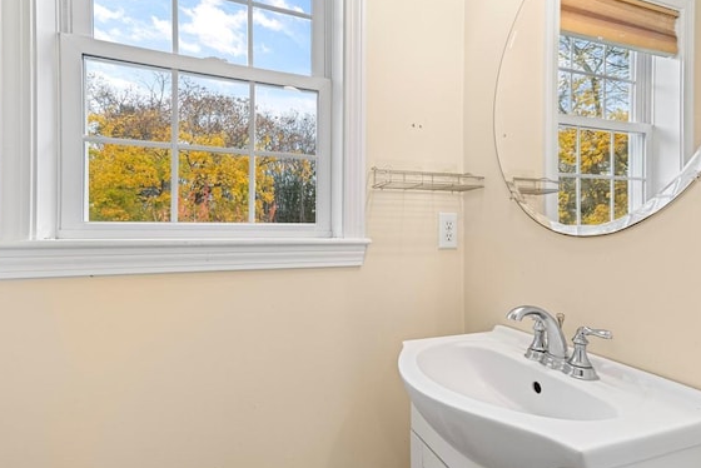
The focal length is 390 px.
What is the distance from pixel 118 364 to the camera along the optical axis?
0.98 m

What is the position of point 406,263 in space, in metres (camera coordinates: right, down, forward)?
(0.18, 0.09, 1.24)

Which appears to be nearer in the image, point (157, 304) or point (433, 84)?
point (157, 304)

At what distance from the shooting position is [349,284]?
118 cm

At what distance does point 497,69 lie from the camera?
3.73 ft

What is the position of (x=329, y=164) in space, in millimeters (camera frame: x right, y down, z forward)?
(-62, -215, 1208)

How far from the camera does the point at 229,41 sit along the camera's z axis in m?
1.12

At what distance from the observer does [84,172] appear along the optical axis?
3.30ft

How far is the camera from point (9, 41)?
0.87 m

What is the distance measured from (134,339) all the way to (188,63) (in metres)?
0.74

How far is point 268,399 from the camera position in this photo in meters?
1.11

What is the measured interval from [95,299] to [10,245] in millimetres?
201

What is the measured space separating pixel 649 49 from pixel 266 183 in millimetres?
972

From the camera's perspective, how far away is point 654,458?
58 centimetres

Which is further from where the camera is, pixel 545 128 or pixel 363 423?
pixel 363 423

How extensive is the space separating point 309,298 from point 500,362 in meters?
0.54

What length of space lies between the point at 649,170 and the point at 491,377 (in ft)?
1.95

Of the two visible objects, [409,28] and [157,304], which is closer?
[157,304]

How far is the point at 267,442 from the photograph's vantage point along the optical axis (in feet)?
3.66

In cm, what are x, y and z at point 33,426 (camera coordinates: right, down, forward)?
(-72, 44, 93)

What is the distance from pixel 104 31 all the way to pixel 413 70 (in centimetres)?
86
